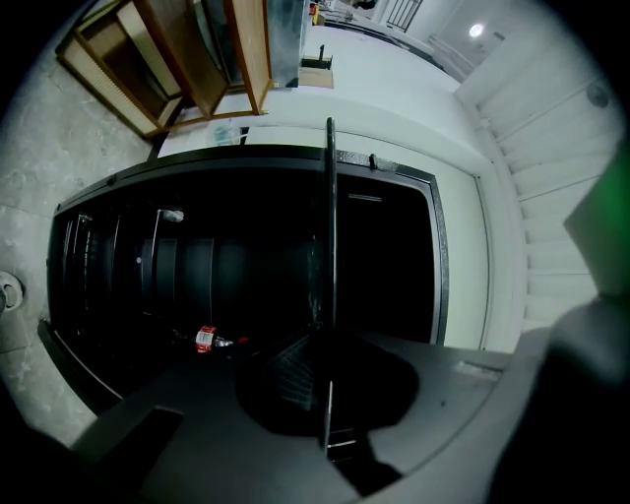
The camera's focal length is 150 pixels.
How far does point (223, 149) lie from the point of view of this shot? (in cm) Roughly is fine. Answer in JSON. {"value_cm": 14}
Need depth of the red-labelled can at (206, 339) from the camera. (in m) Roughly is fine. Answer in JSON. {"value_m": 0.20}
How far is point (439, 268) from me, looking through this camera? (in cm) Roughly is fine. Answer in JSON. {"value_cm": 16}
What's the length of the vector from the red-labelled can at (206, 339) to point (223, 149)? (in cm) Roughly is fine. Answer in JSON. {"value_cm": 30}
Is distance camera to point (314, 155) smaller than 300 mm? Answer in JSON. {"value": true}
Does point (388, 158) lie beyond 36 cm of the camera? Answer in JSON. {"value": true}
